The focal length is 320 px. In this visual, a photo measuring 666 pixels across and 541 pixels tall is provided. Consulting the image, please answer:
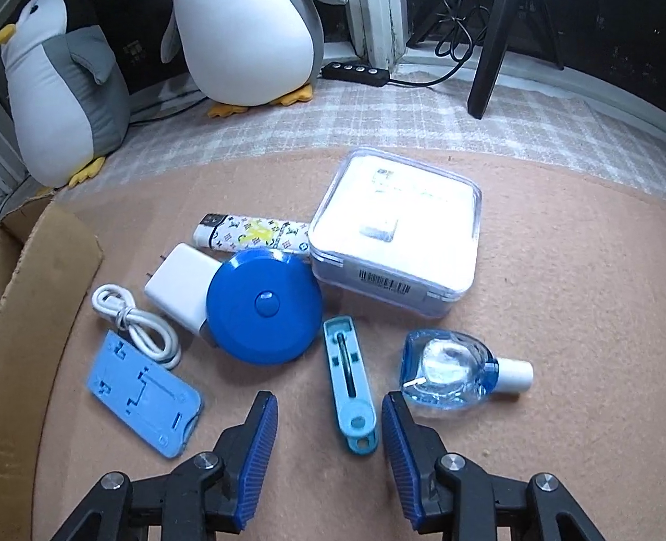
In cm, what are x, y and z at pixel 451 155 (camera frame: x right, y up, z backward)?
(7.9, 8.0, -19.8)

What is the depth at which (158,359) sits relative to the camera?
0.14 m

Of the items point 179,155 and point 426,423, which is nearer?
point 426,423

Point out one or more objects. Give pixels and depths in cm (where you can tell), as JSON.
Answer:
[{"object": "small blue-tinted bottle", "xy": [452, 370], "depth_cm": 11.2}, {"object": "coiled white cable", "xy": [134, 329]}, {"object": "clear plastic case", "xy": [397, 232]}, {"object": "patterned lighter", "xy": [249, 232], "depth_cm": 16.8}, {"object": "white charger", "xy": [179, 279], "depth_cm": 14.3}, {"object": "light-blue flat stand", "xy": [145, 399], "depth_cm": 12.8}]

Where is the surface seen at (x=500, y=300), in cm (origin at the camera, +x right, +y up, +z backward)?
(8.0, -1.2, -13.8)

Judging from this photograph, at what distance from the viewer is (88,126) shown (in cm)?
26.1

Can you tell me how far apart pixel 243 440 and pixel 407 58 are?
0.36 meters

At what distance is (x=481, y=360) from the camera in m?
0.11

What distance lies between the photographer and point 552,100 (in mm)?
246

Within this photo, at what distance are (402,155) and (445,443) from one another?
0.17 meters

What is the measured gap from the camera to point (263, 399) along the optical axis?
0.11 meters

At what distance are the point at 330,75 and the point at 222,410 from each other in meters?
0.31

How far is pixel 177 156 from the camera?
0.842 feet

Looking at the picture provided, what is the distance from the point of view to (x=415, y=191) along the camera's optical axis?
143mm

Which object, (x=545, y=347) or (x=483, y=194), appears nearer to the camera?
(x=545, y=347)

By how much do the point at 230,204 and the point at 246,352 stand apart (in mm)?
114

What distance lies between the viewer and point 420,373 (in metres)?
0.11

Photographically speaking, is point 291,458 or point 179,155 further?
point 179,155
